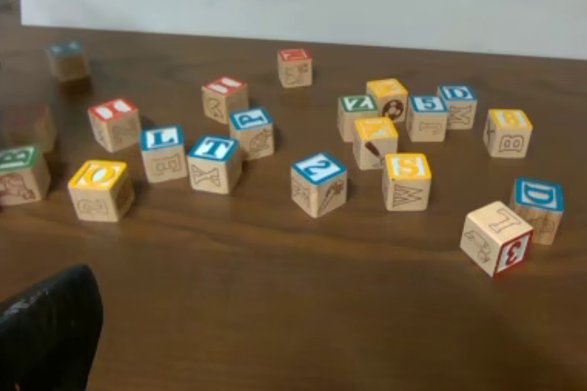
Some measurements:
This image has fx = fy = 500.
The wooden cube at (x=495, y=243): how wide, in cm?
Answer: It's about 4.5 centimetres across.
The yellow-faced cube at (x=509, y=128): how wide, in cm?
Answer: It's about 3.7 centimetres across.
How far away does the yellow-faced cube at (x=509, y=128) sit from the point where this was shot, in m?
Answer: Maybe 0.405 metres.
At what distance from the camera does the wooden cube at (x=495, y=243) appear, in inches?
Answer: Estimated at 11.8 inches.
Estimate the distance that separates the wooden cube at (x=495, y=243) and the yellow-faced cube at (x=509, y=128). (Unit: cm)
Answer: roughly 13.2 centimetres
